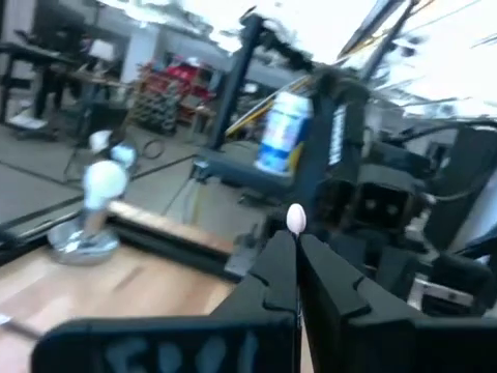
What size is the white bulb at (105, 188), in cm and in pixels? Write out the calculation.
Real size: about 6.9 cm
Opposite edges: (105, 161), (105, 206)
Size in pixels = 206 - 161 = 45 px
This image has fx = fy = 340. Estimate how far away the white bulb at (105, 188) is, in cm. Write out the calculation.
Depth = focal length * real size / size in pixels = 340 * 6.9 / 45 = 52.1 cm
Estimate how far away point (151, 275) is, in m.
0.54
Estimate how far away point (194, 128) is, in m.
5.20
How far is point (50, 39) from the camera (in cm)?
352.6
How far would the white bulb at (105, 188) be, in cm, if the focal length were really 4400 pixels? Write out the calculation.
Depth = focal length * real size / size in pixels = 4400 * 6.9 / 45 = 674.7 cm
